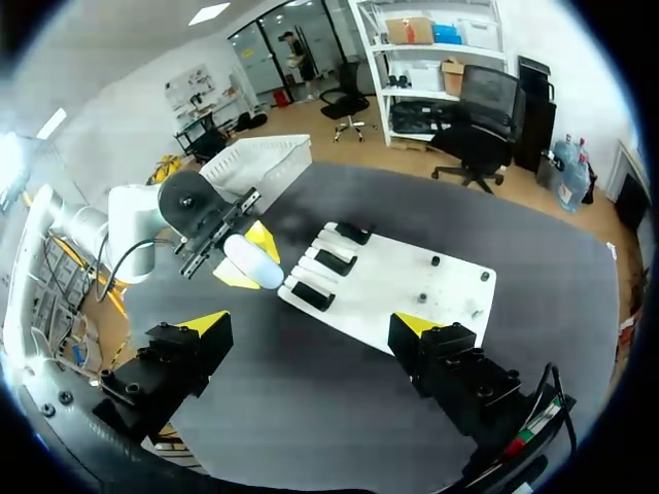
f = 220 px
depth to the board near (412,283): 27 centimeters
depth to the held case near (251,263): 16 centimeters
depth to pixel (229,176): 68 centimeters
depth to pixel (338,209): 42 centimeters
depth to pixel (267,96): 413 centimeters
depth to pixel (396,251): 31 centimeters
